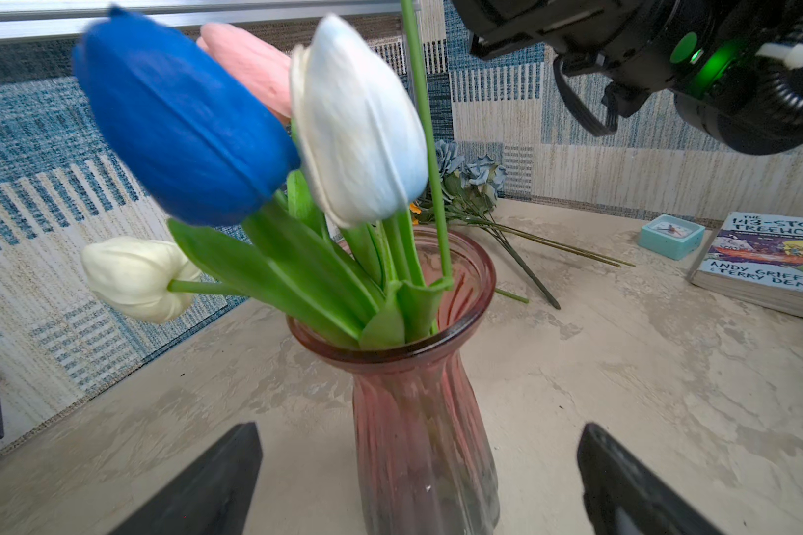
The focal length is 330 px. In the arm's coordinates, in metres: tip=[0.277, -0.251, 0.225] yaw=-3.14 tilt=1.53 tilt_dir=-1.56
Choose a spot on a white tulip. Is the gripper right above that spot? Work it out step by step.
White tulip: pixel (356, 122)
Going straight down, the gripper lands: below the image
Offset right in the image ≈ 0.000 m
Offset up in the image ≈ 0.016 m
Image right, in the arm's axes = (cos(yaw), sin(yaw)) = (cos(-3.14), sin(-3.14)) = (-1.000, -0.002)
Image up, in the arm's axes = (-sin(yaw), cos(yaw)) = (0.002, -1.000)
Move = offset right · image right + offset up · image up = 0.000 · (-1.000, -0.002) + 0.016 · (0.002, -1.000) = (0.000, -0.016) m
Target = tip + move = (0.277, -0.251) + (0.000, -0.016) = (0.277, -0.267) m
Length of the move = √(0.000² + (-0.016)²) = 0.016 m
Lined up (within 0.02 m)? 0.016 < 0.02, so yes
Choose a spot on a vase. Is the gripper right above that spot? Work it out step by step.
Vase: pixel (428, 482)
Going straight down, the gripper lands: below the image
Offset right in the image ≈ -0.007 m
Offset up in the image ≈ 0.045 m
Image right, in the arm's axes = (cos(yaw), sin(yaw)) = (cos(-3.14), sin(-3.14)) = (-1.000, -0.002)
Image up, in the arm's axes = (-sin(yaw), cos(yaw)) = (0.002, -1.000)
Move = offset right · image right + offset up · image up = -0.007 · (-1.000, -0.002) + 0.045 · (0.002, -1.000) = (0.007, -0.045) m
Target = tip + move = (0.277, -0.251) + (0.007, -0.045) = (0.284, -0.296) m
Length of the move = √(0.007² + (-0.045)²) = 0.046 m
Lined up (within 0.02 m)? 0.046 ≥ 0.02, so no
